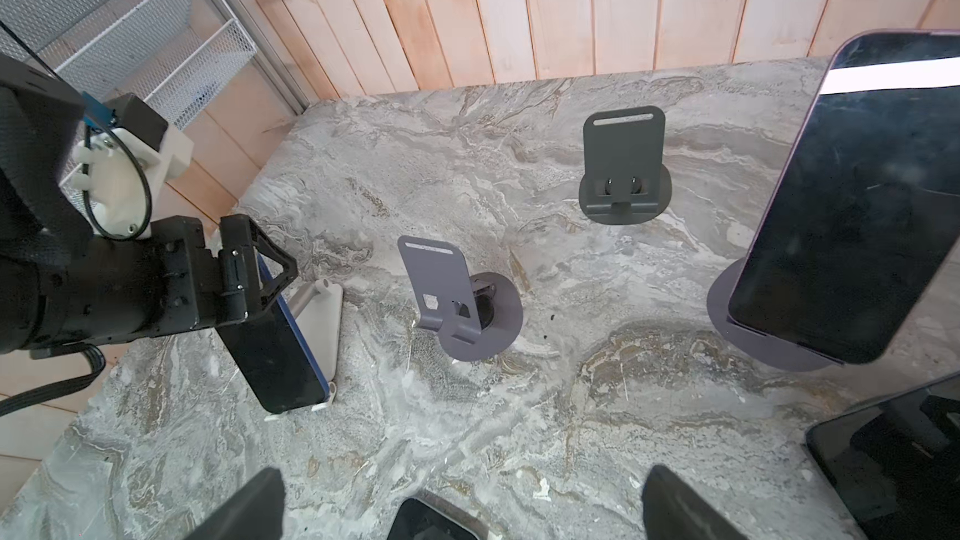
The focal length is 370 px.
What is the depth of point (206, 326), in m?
0.23
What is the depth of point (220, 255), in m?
0.24
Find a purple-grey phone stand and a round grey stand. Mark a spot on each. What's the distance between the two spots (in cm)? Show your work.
Purple-grey phone stand: at (471, 310), depth: about 28.2 cm
Round grey stand: at (496, 338), depth: about 33.0 cm
Offset across the image: about 3.6 cm
Depth offset = 33.0 - 28.2 = 4.8 cm
Straight-line distance = sqrt(offset across the image^2 + depth offset^2) = sqrt(3.6^2 + 4.8^2) = 6.0 cm
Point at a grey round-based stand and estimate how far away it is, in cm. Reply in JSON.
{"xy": [774, 352], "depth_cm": 25.3}
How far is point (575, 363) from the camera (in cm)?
29.6
